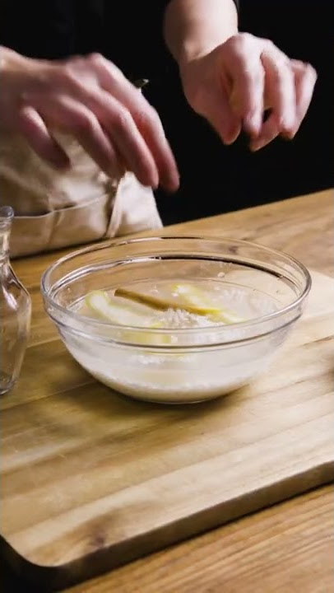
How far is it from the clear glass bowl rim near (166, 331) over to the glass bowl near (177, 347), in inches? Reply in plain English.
The distance is about 0.7 in.
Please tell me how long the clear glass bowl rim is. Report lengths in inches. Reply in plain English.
Approximately 8.3 in.
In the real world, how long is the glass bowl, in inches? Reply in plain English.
7.8 in.
